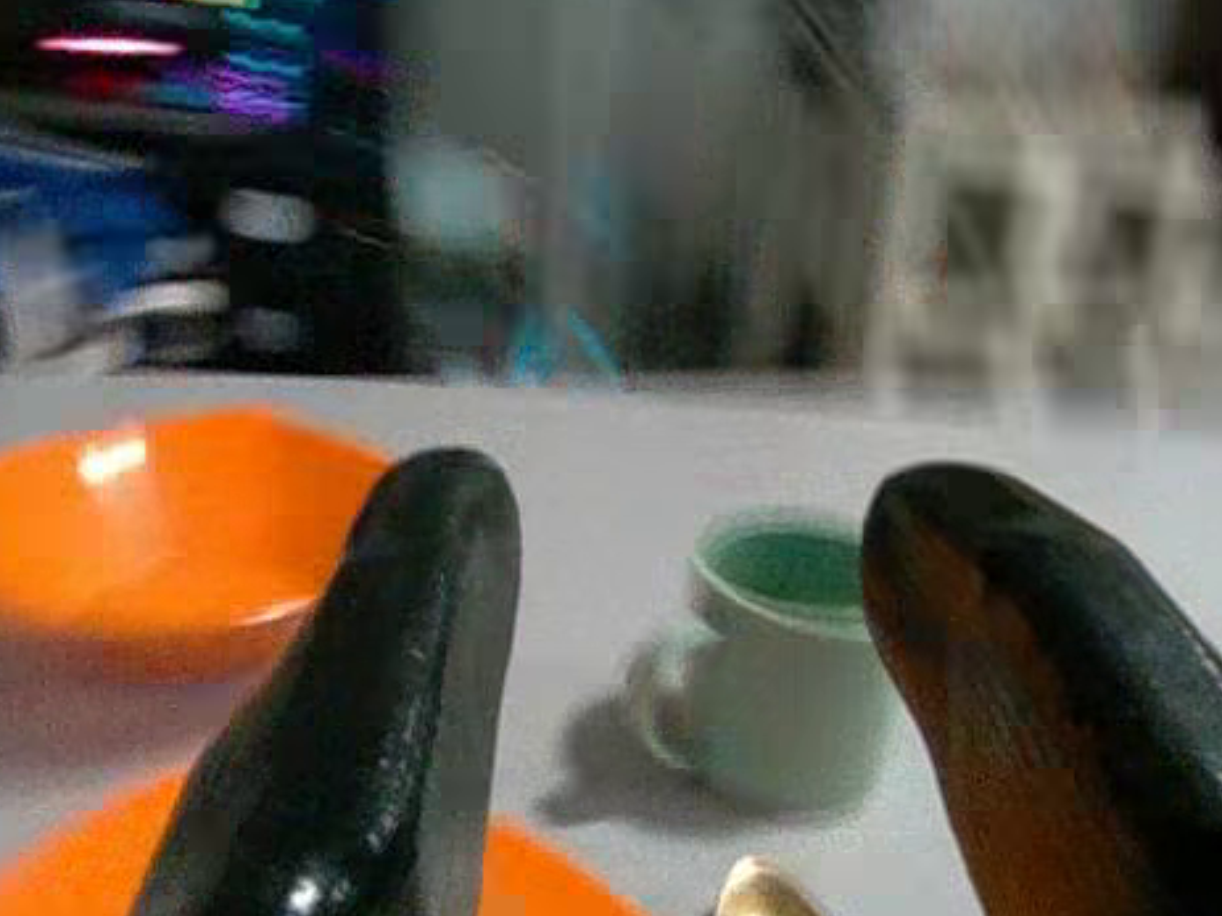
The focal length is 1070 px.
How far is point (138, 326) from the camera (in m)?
0.83
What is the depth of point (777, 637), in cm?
33.4
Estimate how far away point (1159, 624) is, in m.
0.07
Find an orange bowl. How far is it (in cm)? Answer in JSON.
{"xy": [167, 547], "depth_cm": 46.5}
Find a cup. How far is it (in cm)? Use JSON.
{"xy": [758, 695], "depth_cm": 34.3}
